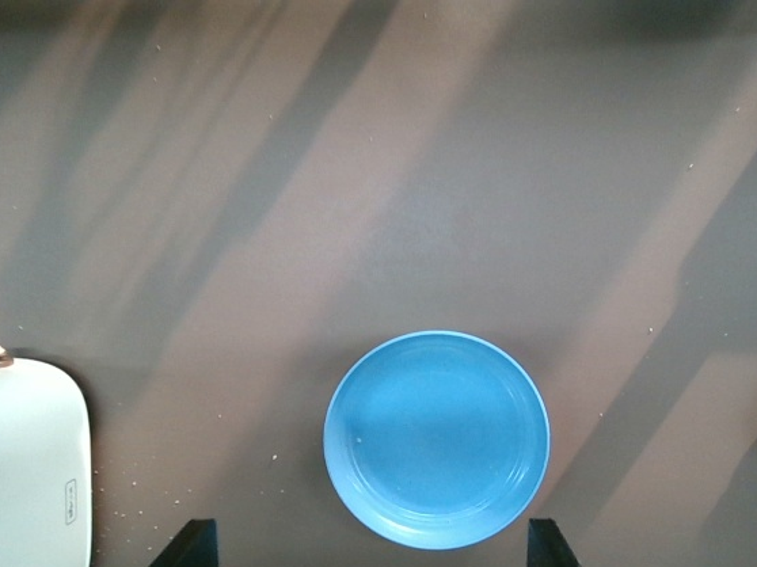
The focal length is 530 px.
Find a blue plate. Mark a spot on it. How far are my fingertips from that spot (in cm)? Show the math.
Where the fingertips would meet: pixel (374, 530), depth ≈ 16.4 cm
Blue plate: pixel (437, 430), depth ≈ 48.3 cm
Ahead = object depth − fingertip depth = 48.3 − 16.4 = 31.9 cm
Right of the fingertips ≈ 3.8 cm
Down from the fingertips ≈ 2.9 cm
Straight-line distance = √(ahead² + right² + down²) = √(31.9² + 3.8² + 2.9²) = 32.3 cm
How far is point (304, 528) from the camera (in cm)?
49.7
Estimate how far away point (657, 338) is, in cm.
48.0
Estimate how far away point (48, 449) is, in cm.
41.8
